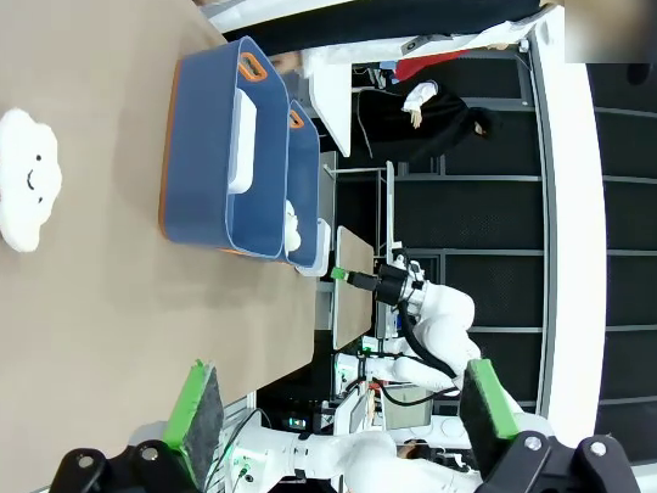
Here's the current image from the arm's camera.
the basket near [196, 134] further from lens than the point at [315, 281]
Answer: no
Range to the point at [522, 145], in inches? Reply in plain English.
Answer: From where the picture was taken, the point at [522, 145] is about 148.8 in away.
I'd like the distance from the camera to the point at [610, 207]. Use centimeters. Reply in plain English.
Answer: In camera coordinates, the point at [610, 207] has a depth of 354.3 cm.
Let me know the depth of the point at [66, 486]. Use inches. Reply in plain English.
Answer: The point at [66, 486] has a depth from the camera of 3.1 in.
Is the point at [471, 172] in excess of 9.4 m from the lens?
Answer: no
